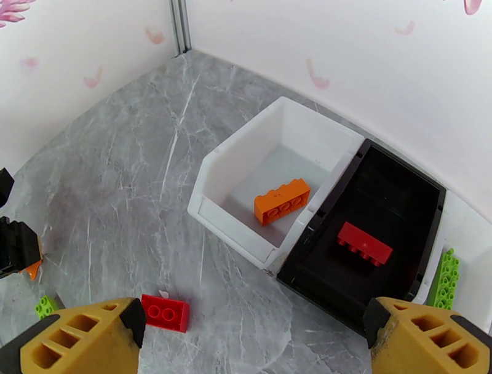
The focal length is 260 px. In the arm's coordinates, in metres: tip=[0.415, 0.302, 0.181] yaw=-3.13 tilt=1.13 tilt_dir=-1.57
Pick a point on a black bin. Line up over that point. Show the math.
Black bin: at (406, 184)
Where the gripper would land: (253, 340)
Gap right in the picture: about 0.182 m
Gap up in the picture: about 0.146 m
Picture right, in the arm's axes = (cos(yaw), sin(yaw)) = (cos(-3.13), sin(-3.13)) = (-1.000, -0.012)
Picture up, in the arm's axes = (-sin(yaw), cos(yaw)) = (0.012, -1.000)
Move = gap right * picture right + gap up * picture up = 0.182 * (-1.000, -0.012) + 0.146 * (0.012, -1.000) = (-0.180, -0.148) m
New position = tip + move = (0.415, 0.302) + (-0.180, -0.148) = (0.235, 0.154) m
Length of the move = sqrt((-0.180)^2 + (-0.148)^2) = 0.233 m
Lined up before the move (within 0.02 m)? 0.233 >= 0.02, so no
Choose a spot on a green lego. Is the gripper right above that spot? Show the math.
Green lego: at (446, 280)
Where the gripper would land: (253, 340)
Gap right in the picture: about 0.233 m
Gap up in the picture: about 0.028 m
Picture right, in the arm's axes = (cos(yaw), sin(yaw)) = (cos(-3.13), sin(-3.13)) = (-1.000, -0.012)
Picture up, in the arm's axes = (-sin(yaw), cos(yaw)) = (0.012, -1.000)
Move = gap right * picture right + gap up * picture up = 0.233 * (-1.000, -0.012) + 0.028 * (0.012, -1.000) = (-0.233, -0.031) m
New position = tip + move = (0.415, 0.302) + (-0.233, -0.031) = (0.182, 0.271) m
Length of the move = sqrt((-0.233)^2 + (-0.031)^2) = 0.235 m
Lined up (within 0.02 m)? 0.235 >= 0.02, so no
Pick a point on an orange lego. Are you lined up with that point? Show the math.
Orange lego: at (281, 201)
Where the gripper would land: (253, 340)
Gap right in the picture: about 0.033 m
Gap up in the picture: about 0.143 m
Picture right, in the arm's axes = (cos(yaw), sin(yaw)) = (cos(-3.13), sin(-3.13)) = (-1.000, -0.012)
Picture up, in the arm's axes = (-sin(yaw), cos(yaw)) = (0.012, -1.000)
Move = gap right * picture right + gap up * picture up = 0.033 * (-1.000, -0.012) + 0.143 * (0.012, -1.000) = (-0.031, -0.143) m
New position = tip + move = (0.415, 0.302) + (-0.031, -0.143) = (0.384, 0.159) m
Length of the move = sqrt((-0.031)^2 + (-0.143)^2) = 0.146 m
Lined up (within 0.02 m)? 0.146 >= 0.02, so no
